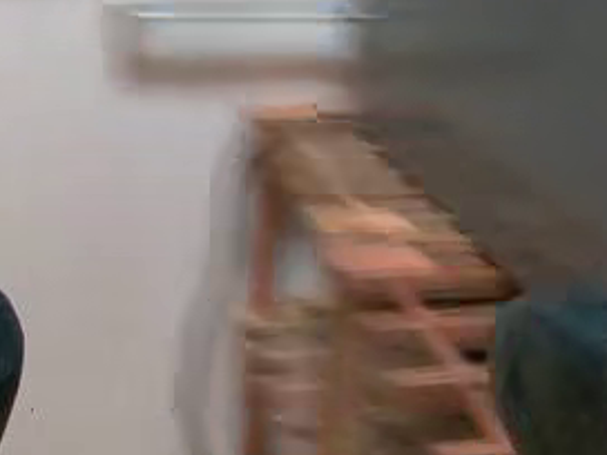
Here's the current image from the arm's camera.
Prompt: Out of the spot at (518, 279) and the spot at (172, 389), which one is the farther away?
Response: spot at (172, 389)

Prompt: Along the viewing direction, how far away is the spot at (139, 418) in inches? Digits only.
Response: 31.9

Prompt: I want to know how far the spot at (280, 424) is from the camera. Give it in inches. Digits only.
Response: 28.0

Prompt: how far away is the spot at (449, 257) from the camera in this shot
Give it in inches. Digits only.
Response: 19.0

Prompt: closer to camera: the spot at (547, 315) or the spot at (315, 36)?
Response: spot at (547, 315)

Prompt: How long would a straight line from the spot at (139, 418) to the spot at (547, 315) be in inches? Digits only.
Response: 29.7

